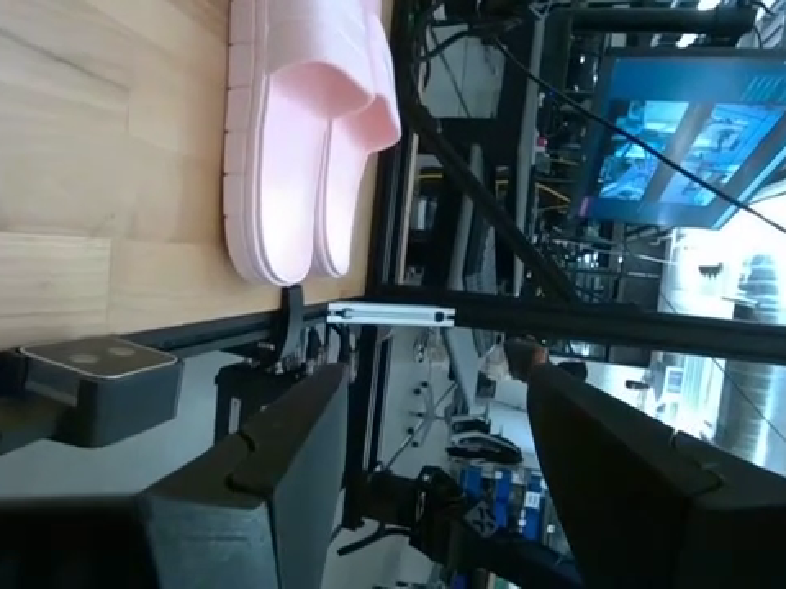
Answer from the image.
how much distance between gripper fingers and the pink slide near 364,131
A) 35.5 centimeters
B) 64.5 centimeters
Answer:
A)
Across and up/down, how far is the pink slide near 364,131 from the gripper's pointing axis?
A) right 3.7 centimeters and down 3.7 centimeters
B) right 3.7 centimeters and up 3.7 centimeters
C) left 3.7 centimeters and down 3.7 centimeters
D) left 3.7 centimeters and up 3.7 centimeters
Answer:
D)
